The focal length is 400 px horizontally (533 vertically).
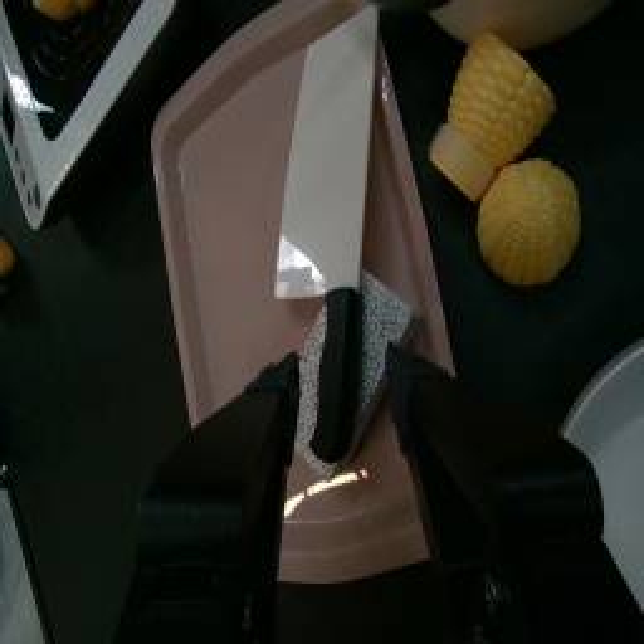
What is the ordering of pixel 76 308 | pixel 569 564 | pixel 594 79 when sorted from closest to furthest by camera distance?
1. pixel 569 564
2. pixel 594 79
3. pixel 76 308

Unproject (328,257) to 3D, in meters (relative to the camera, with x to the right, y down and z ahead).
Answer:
(0.002, -0.021, 0.180)

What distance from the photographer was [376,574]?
18.8 cm

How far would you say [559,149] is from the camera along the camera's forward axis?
0.160 meters

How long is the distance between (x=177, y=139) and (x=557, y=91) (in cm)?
20.5

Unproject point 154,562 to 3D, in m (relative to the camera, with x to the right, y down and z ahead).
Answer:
(-0.031, 0.033, 0.071)

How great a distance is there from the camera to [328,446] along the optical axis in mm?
160

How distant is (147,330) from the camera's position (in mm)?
256

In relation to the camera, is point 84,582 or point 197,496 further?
point 84,582

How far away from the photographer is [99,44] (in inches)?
9.23

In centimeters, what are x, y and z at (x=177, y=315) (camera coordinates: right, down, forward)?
(-8.7, -0.2, 23.4)

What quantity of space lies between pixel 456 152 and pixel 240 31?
0.457 ft

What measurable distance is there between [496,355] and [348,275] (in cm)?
6.9

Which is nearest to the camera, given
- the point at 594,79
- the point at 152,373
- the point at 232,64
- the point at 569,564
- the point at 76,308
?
the point at 569,564

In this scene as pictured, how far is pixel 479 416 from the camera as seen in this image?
0.090 meters

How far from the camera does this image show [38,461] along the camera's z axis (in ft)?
0.998

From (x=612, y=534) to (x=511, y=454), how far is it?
0.105 metres

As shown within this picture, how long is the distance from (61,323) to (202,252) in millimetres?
140

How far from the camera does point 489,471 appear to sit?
7.3cm

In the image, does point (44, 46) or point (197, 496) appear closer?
point (197, 496)

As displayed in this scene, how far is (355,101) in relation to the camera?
0.614 ft

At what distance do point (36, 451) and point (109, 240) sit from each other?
0.473 ft

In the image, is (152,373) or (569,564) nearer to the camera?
(569,564)
